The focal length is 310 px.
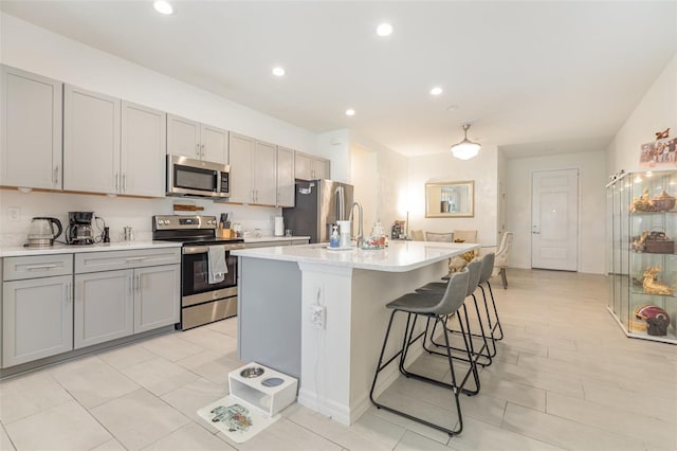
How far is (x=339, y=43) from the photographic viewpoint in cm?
282

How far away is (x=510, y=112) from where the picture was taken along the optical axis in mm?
4508

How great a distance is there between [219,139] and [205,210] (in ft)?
2.95

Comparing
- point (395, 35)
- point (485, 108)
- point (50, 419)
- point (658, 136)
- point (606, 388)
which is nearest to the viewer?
point (50, 419)

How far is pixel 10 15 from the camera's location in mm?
2512

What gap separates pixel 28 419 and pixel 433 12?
12.2 ft

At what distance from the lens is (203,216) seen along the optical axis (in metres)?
3.86

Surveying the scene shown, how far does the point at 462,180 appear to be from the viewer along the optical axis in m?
6.84

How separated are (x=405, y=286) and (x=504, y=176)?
6.10 metres

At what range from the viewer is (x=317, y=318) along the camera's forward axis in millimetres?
1845

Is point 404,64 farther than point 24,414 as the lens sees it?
Yes

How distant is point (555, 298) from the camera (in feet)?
15.4

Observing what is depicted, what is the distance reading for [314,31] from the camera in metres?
2.65

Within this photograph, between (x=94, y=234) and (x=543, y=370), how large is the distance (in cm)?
409

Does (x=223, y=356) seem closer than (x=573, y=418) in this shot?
No

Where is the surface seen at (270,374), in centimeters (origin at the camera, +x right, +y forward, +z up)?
(-45, 207, -98)

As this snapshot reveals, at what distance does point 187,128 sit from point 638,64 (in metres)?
4.73

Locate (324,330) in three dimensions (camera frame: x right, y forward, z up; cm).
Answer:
(-8, 185, -62)

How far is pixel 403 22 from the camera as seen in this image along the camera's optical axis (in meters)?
2.53

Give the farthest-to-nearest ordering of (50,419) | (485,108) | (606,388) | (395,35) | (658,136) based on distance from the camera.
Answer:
(485,108) → (658,136) → (395,35) → (606,388) → (50,419)

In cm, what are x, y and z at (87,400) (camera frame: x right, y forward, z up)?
(-155, 194, -108)

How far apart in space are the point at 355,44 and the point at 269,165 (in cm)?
215
